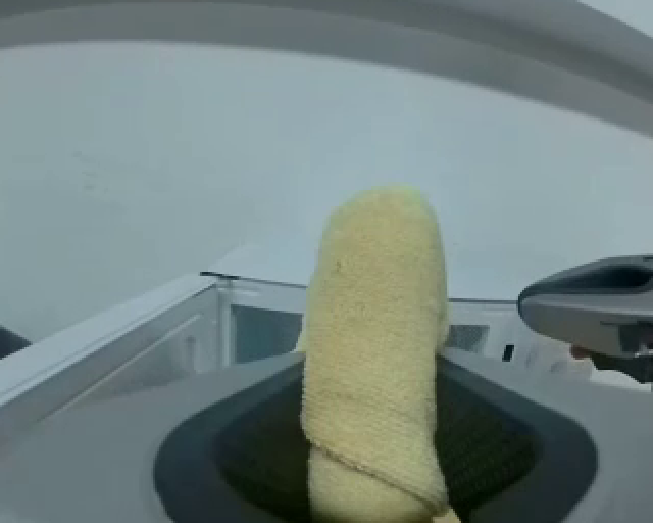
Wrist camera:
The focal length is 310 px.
> Tell me the distance from the camera to point (196, 127). Use millimetres.
around 560 millimeters
> Length of the straight line joining point (176, 160) and point (537, 176) (millimetres)?
around 756 millimeters
> What's the range from the camera to point (176, 160) (millimetres)?
around 581 millimeters
> What's the z-distance of point (133, 115) from the camera (millimetres)?
around 561 millimeters
> What depth would a depth sensor at the camera report for point (184, 168) (millimetres)?
around 585 millimeters
> distance from camera to point (537, 176) (millimetres)?
around 541 millimeters
> Depth estimate for point (180, 262), please. Use millimetres.
around 640 millimeters
